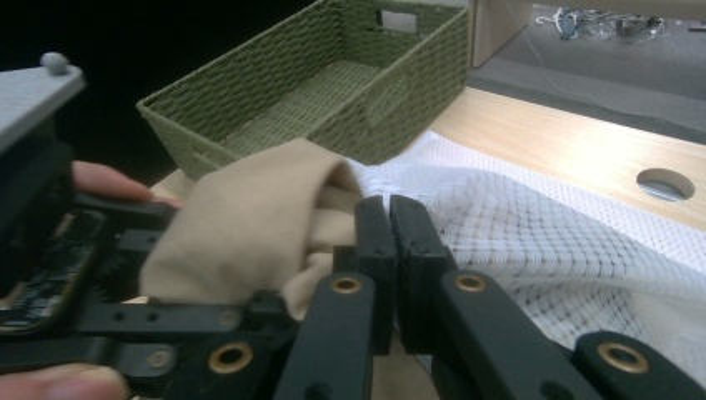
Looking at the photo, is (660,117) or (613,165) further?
(660,117)

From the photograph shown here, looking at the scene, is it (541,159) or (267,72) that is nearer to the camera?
(541,159)

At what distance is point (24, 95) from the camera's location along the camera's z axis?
0.092 metres

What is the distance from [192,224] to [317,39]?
0.562 meters

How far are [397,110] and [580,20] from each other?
1926 millimetres

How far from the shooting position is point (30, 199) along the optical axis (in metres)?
0.094

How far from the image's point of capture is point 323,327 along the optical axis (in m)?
0.059

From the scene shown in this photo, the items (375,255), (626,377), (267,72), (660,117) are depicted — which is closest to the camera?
(626,377)

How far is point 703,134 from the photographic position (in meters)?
1.195

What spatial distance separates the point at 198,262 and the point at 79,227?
41mm

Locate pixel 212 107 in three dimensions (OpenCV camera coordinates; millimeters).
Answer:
(-202, -136, 522)

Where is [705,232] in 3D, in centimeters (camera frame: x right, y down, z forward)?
(32.5, 2.9, 33.0)

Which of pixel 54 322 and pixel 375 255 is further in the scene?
pixel 54 322

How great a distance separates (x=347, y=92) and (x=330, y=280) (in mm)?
557

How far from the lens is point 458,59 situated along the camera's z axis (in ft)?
1.646

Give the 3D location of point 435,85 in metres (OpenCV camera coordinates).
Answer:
(0.112, -0.154, 0.483)

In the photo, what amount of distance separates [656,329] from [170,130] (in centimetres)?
46.8

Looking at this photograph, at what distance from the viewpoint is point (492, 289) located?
0.070 m

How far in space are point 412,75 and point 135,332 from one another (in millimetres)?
399

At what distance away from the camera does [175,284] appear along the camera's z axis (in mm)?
126

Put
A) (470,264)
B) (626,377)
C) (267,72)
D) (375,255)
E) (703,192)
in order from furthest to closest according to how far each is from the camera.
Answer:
(267,72), (703,192), (470,264), (375,255), (626,377)

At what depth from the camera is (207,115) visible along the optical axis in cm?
52.1

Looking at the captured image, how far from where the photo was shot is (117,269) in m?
0.127
